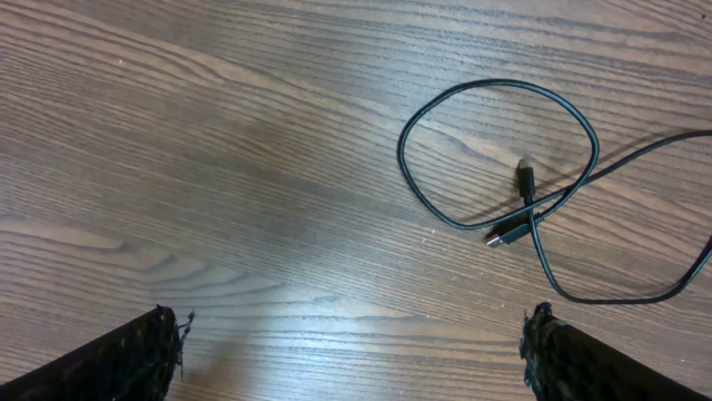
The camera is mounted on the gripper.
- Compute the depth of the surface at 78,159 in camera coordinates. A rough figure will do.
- 11 in.
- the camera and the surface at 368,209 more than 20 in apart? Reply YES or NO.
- NO.
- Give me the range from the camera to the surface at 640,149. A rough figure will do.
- 12 in.
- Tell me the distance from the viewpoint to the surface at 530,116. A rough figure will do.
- 11 in.
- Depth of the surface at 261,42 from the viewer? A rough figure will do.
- 10 in.
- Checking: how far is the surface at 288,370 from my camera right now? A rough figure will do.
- 13 in.
